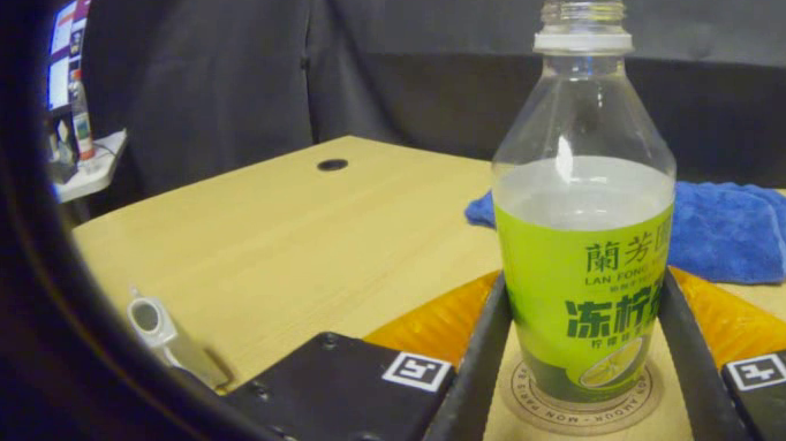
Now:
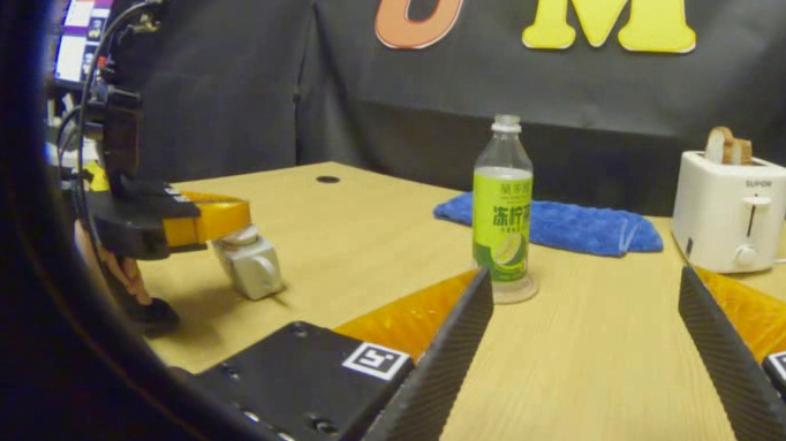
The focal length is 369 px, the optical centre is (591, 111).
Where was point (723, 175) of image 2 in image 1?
out of view
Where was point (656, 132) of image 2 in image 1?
out of view
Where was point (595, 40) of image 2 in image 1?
out of view
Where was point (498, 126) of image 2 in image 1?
[573, 44]
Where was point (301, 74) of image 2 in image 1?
[309, 35]
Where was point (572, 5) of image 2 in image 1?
out of view
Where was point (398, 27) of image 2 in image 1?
out of view
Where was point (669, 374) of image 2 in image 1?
out of view
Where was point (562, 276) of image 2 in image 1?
hidden
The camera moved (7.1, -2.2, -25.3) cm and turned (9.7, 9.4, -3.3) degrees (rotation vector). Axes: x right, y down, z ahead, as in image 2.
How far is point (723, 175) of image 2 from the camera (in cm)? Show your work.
Match in image 1: out of view, so can't triangulate
Estimated depth ≈ 42.3 cm
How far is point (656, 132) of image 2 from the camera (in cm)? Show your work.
Match in image 1: out of view, so can't triangulate
Estimated depth ≈ 67.1 cm
